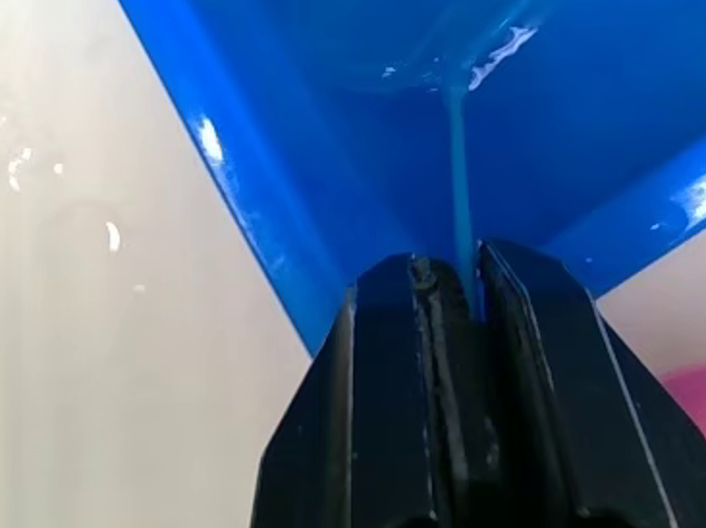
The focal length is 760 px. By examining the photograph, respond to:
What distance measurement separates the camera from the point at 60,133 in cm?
23.5

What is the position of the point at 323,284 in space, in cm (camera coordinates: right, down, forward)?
(-0.4, 0.3, 11.1)

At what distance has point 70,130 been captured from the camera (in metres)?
0.233

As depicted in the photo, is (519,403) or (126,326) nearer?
(519,403)

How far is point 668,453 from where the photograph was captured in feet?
0.196

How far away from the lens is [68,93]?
0.234 meters

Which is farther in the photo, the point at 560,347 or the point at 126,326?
the point at 126,326

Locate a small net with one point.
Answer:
[456, 35]

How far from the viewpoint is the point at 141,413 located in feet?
0.727

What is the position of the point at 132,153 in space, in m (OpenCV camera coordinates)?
(-0.065, -0.033, 0.225)

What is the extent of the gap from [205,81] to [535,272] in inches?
3.10

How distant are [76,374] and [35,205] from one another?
5.4cm

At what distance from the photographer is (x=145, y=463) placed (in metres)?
0.221

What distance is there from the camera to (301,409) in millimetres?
67

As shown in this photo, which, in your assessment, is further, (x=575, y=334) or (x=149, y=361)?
(x=149, y=361)

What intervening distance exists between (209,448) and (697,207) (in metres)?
0.149

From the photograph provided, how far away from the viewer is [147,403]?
22.1cm
